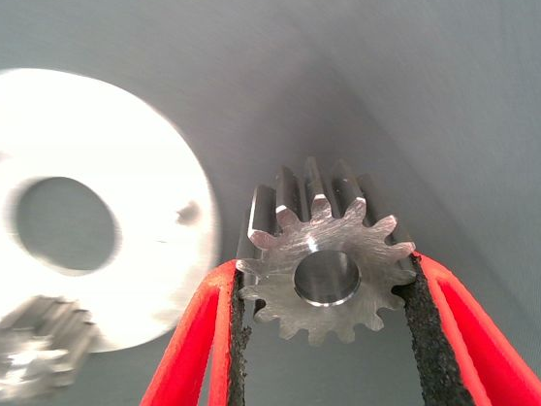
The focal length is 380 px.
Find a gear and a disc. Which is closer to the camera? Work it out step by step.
Gear: pixel (318, 260), depth ≈ 9.2 cm
Disc: pixel (47, 123), depth ≈ 15.2 cm
Comparison: 9.2 < 15.2
Closer to the camera: gear
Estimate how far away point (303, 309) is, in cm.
8.8
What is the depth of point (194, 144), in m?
0.162
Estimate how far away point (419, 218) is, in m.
0.176
